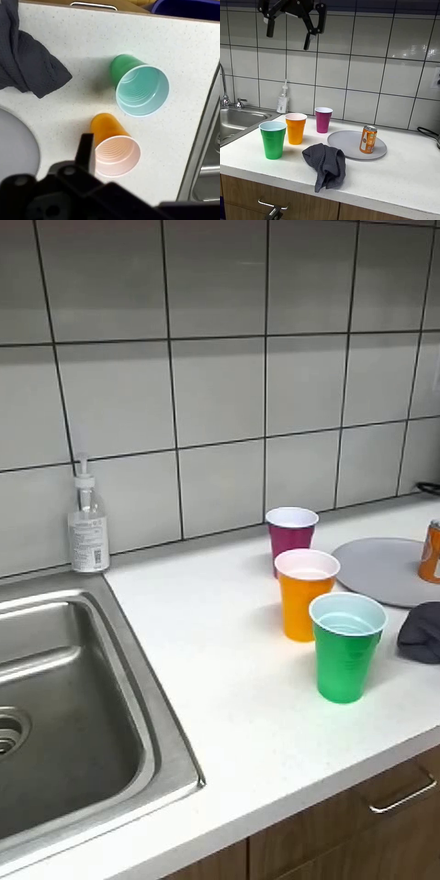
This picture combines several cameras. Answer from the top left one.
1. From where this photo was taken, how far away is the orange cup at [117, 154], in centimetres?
About 53.7 centimetres
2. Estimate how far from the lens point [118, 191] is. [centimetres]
About 9.2 centimetres
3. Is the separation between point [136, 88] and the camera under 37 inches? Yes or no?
Yes
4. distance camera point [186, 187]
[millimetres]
About 737 millimetres
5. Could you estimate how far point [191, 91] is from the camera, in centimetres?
About 59.7 centimetres
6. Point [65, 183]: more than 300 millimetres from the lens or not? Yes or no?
No
